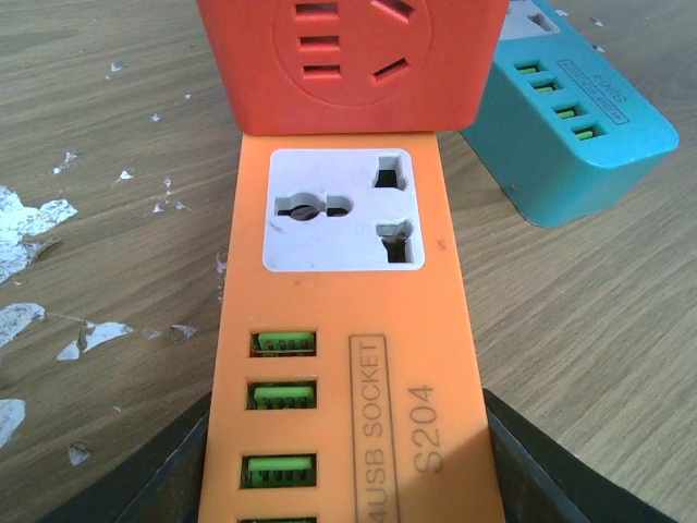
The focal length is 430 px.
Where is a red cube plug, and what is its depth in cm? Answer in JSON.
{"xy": [351, 52], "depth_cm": 8.2}
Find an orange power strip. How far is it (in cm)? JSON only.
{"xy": [346, 361], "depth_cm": 7.9}
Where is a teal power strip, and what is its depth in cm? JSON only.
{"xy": [577, 135], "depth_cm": 13.6}
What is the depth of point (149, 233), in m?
0.121
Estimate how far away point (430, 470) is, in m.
0.072
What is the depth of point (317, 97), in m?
0.091
